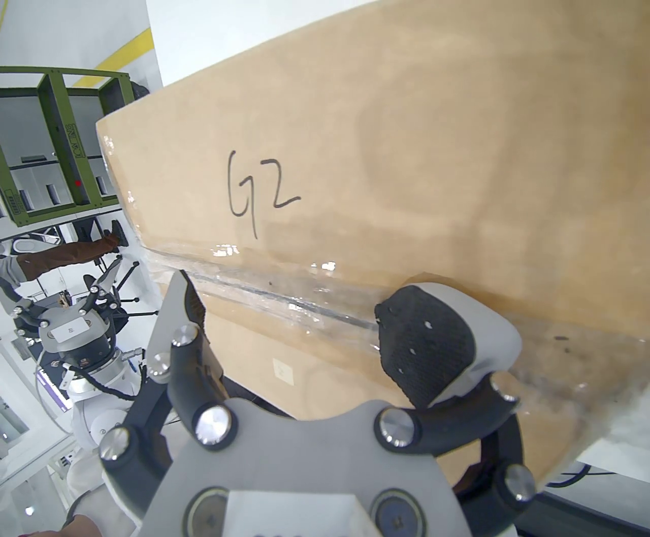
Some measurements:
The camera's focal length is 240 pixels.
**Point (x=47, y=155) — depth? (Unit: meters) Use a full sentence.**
Relative to the camera, point (x=47, y=155) sits at a depth of 1.215 meters.

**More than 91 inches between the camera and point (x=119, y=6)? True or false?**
False

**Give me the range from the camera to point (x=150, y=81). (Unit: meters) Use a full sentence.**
In this image, the depth of point (x=150, y=81) is roughly 1.265 meters.

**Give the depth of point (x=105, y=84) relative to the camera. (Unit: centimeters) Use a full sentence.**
Point (x=105, y=84) has a depth from the camera of 125.1 centimeters.

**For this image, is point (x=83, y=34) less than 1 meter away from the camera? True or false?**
False

